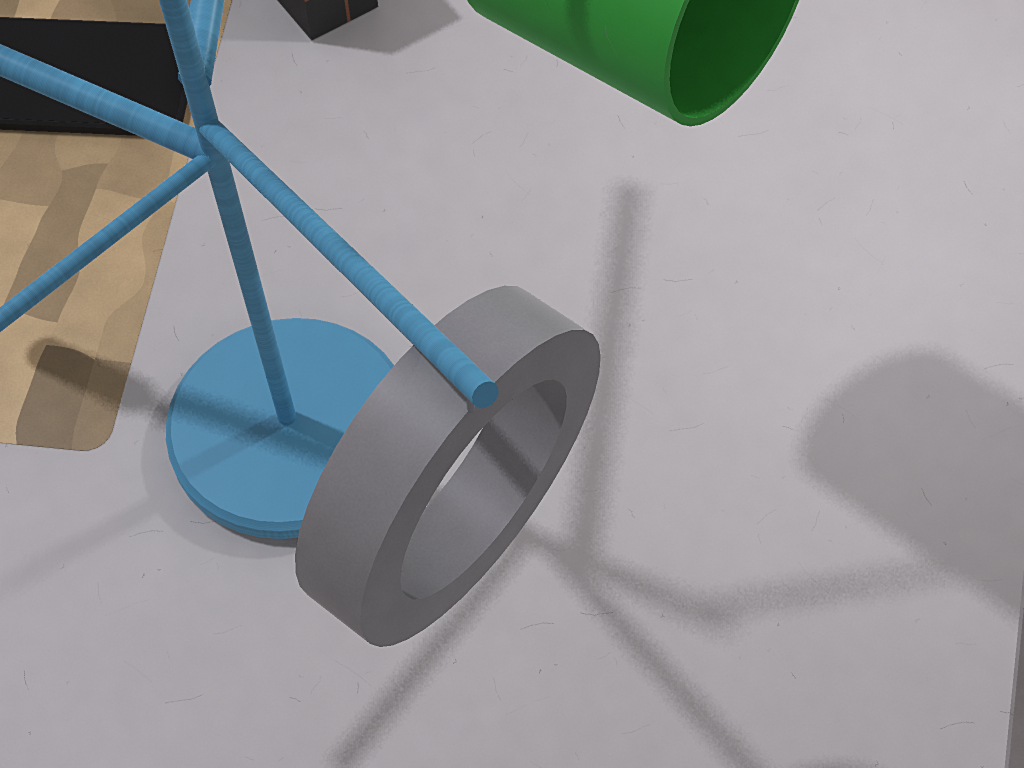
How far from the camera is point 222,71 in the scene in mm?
832

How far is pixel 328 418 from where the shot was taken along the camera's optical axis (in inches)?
27.83

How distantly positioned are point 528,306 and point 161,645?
1.017ft

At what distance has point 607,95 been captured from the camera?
0.821m

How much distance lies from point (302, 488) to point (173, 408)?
0.243 feet

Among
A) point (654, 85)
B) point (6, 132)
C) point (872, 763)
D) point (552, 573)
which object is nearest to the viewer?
point (654, 85)

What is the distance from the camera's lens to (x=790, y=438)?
71.5 cm

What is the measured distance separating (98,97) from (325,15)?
0.310 m

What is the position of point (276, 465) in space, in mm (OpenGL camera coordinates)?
(-105, -36, -695)

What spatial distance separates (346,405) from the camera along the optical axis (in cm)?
71.0

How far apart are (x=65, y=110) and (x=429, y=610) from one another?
1.472 feet

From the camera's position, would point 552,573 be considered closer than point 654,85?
No

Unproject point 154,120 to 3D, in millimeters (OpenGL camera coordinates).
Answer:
(-124, 91, -541)

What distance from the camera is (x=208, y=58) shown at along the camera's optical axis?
51.2cm

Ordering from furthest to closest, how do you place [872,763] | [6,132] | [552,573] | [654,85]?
[6,132]
[552,573]
[872,763]
[654,85]

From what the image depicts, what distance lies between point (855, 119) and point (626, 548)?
275 mm

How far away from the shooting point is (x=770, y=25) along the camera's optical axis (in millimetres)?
532

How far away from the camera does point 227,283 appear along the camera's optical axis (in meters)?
0.762

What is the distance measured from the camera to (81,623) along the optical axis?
0.673 metres

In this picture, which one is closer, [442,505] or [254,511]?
[442,505]

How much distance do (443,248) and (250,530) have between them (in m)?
0.177

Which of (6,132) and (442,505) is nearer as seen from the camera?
(442,505)

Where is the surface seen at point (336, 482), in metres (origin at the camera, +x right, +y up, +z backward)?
(-0.046, -0.026, -0.407)
